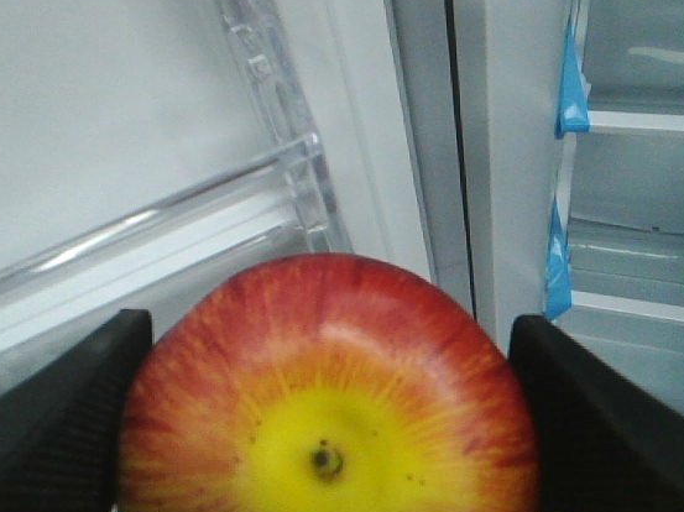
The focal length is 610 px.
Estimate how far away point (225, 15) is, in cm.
20.0
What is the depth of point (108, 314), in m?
0.224
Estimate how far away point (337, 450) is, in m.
0.089
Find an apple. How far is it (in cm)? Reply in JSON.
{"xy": [327, 390], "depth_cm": 9.2}
